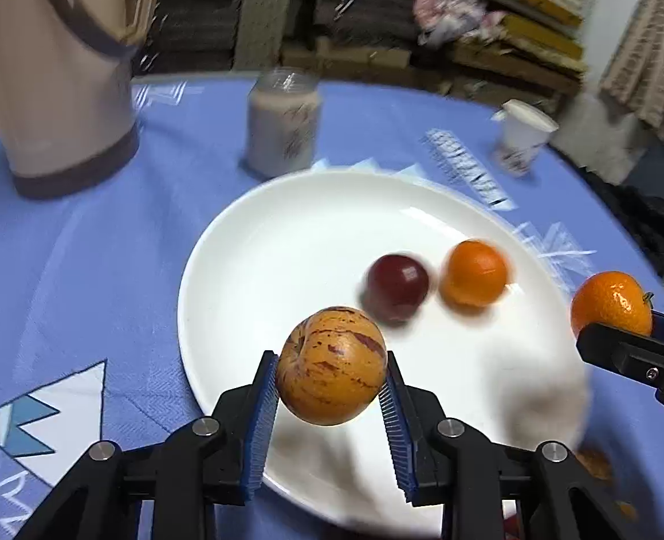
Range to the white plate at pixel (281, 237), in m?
Looks like 0.24 meters.
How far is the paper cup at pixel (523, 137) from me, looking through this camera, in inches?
Estimated at 15 inches.
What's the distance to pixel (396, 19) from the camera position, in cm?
Estimated at 103 centimeters.
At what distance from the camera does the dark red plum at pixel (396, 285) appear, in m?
The dark red plum at pixel (396, 285) sits about 0.19 meters away.
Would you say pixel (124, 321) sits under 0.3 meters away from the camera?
Yes
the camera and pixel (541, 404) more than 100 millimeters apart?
Yes
